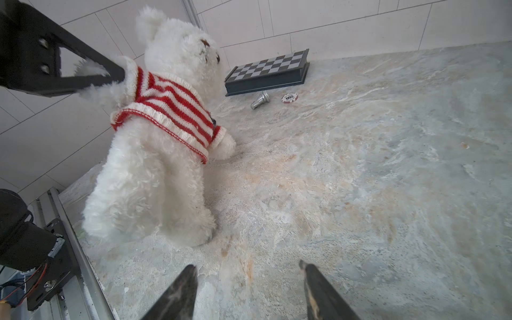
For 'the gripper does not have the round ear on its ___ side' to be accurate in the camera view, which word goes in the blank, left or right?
right

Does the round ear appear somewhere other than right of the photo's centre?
yes

